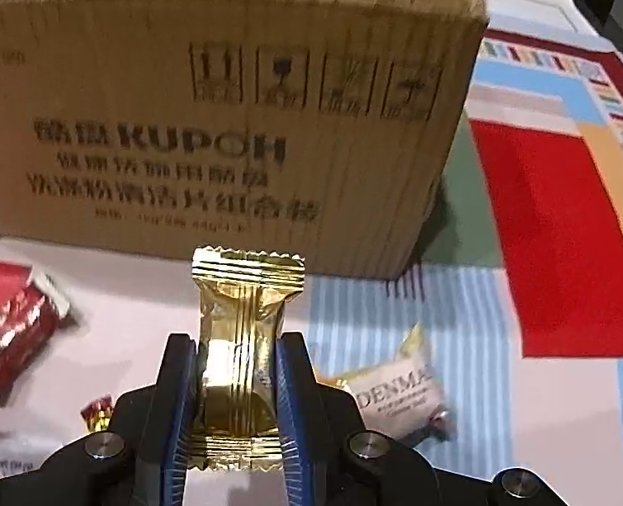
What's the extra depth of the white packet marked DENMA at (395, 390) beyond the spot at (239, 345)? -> about 74 mm
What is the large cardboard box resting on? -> a colourful patterned cloth
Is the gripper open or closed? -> The gripper is closed around a small wrapped item.
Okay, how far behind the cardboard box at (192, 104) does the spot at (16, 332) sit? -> about 34 mm
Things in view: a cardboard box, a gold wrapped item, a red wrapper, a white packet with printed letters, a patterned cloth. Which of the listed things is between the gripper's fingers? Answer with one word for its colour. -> gold
